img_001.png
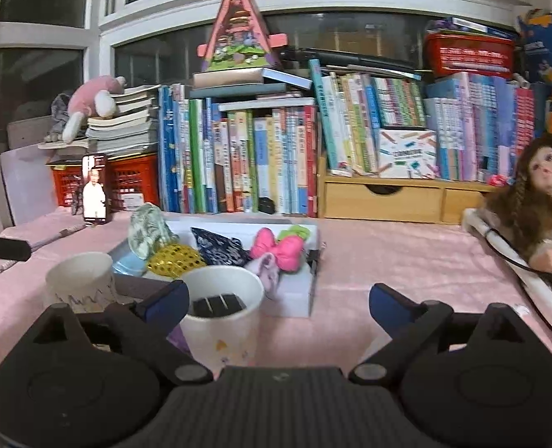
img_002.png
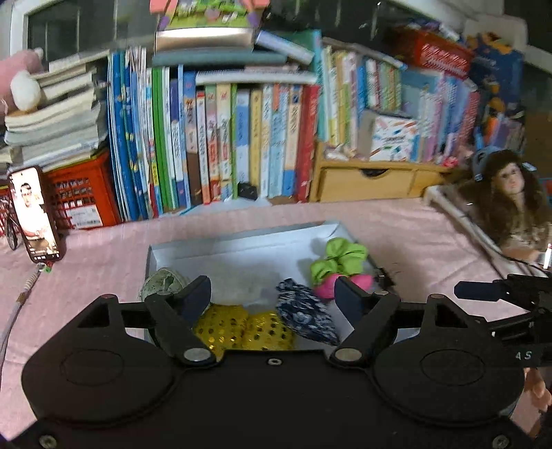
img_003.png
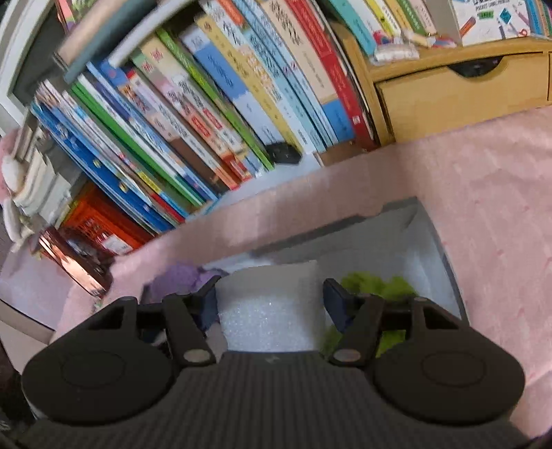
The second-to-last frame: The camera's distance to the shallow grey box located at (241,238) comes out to three hundred seventy millimetres.
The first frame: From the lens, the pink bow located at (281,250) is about three hundred seventy-eight millimetres away.
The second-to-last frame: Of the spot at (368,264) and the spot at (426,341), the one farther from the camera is the spot at (368,264).
